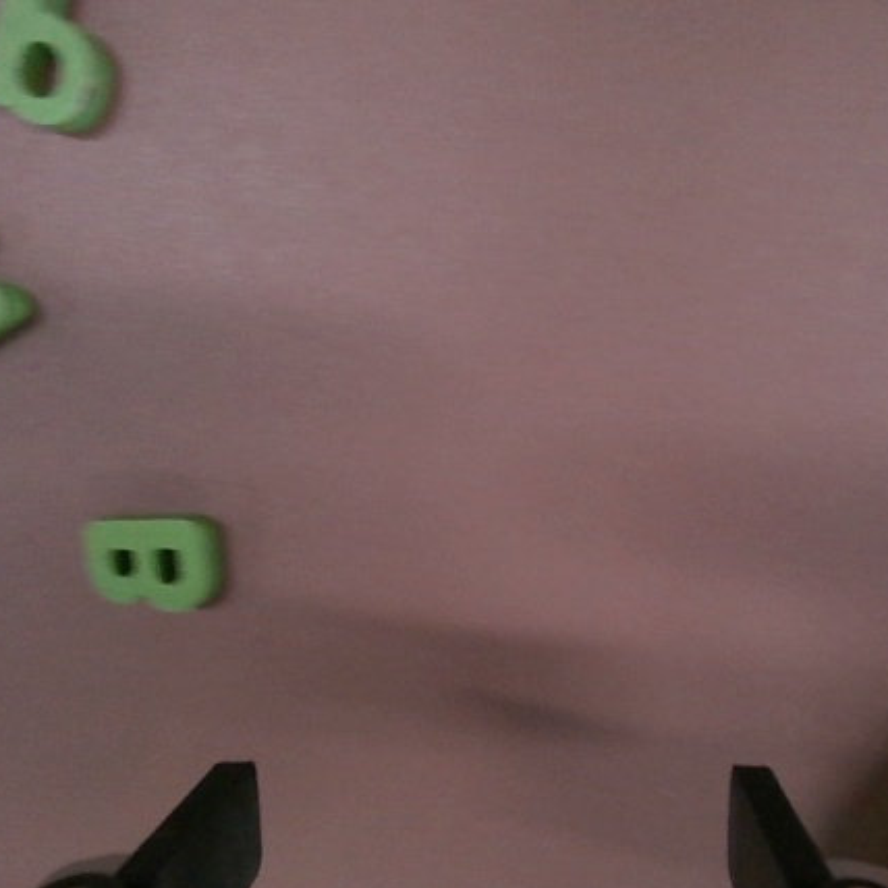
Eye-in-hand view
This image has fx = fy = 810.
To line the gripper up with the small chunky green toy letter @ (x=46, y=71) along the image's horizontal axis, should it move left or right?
Left
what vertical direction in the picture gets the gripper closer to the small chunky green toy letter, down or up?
Up
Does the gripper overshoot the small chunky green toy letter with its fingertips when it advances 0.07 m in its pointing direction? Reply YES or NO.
YES
